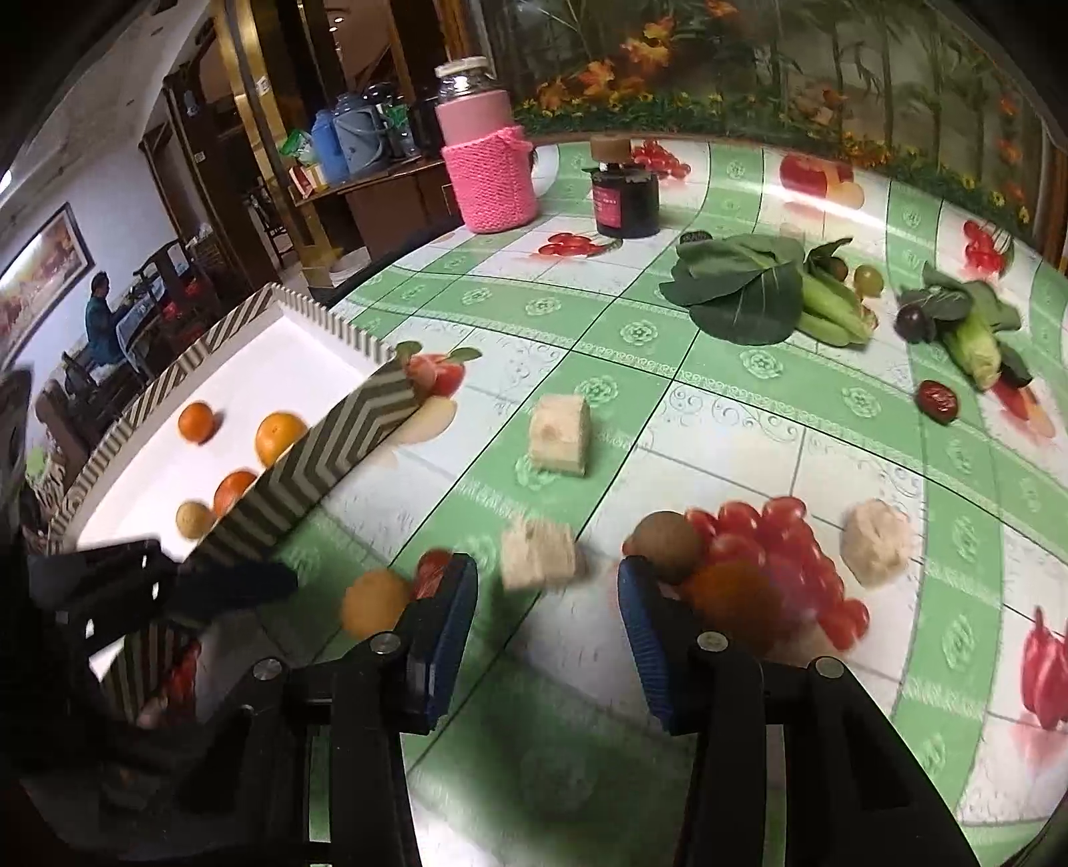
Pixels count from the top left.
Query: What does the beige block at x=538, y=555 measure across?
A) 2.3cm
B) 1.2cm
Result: A
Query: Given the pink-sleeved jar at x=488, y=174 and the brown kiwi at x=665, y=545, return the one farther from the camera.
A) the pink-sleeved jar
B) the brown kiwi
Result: A
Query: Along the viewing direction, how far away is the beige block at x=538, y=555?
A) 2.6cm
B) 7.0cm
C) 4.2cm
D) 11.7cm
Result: D
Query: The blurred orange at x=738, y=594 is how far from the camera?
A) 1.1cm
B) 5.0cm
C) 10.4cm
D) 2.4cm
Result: C
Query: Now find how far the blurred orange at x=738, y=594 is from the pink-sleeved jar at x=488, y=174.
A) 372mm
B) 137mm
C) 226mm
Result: A
